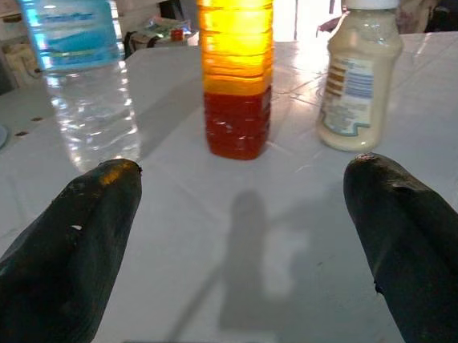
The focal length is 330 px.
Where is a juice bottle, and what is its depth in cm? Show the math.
Pixel: (236, 60)
Edge pixels: (201, 63), (273, 63)
Apparent span = 273 - 201 = 72 px
Real span: about 5.7 cm
Distance = focal length * real span / apparent span = 330 * 5.7 / 72 = 26.1 cm
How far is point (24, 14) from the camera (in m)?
0.213
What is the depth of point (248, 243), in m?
0.206
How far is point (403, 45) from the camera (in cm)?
25.1
